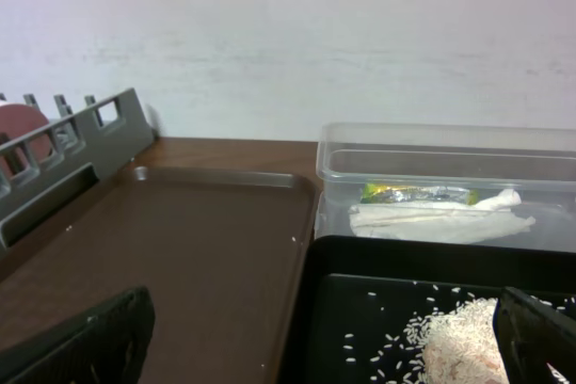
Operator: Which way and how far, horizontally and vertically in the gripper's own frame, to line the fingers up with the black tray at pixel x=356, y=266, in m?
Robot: It's 0.034 meters to the right and 0.132 meters down in the gripper's frame.
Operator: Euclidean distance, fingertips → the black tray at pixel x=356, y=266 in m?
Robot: My estimate: 0.242 meters.
